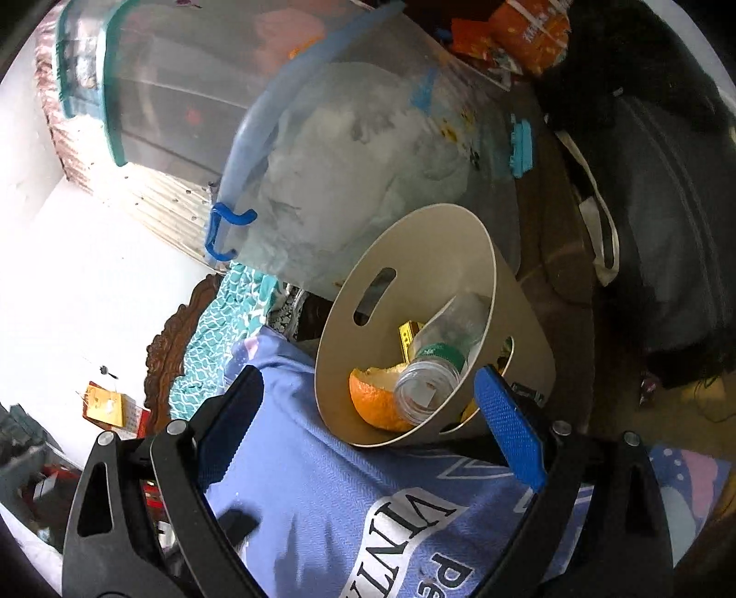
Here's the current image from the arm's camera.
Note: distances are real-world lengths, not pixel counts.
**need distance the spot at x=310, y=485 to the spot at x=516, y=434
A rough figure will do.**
160 mm

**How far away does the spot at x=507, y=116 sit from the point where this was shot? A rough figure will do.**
509 mm

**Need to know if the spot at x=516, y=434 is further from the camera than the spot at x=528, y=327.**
nope

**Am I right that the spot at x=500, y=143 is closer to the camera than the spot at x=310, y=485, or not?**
nope

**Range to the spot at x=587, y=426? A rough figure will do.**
211 mm

